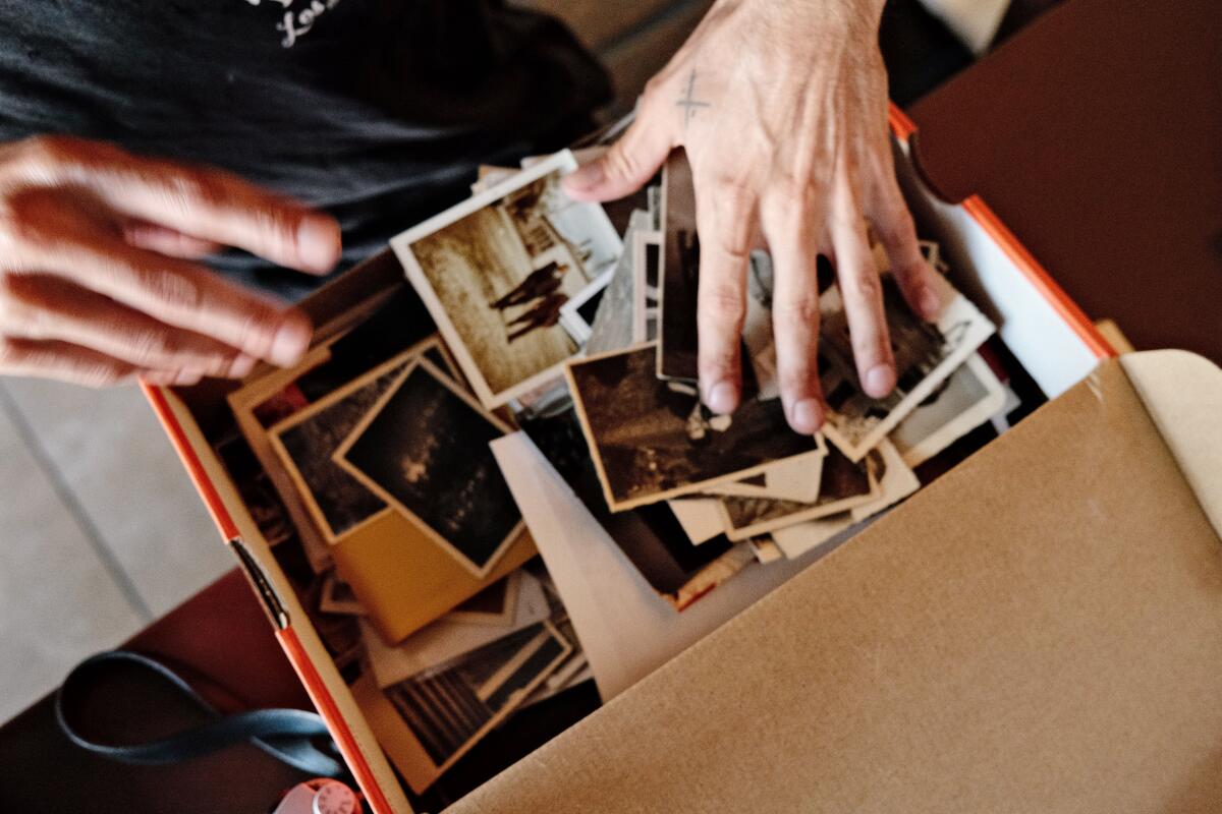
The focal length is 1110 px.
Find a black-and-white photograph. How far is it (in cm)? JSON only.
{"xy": [671, 430], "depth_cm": 42.1}
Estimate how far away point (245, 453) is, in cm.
46.3
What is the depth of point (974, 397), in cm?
42.7
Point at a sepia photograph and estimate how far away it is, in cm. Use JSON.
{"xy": [508, 276], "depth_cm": 45.6}
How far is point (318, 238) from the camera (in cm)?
34.1
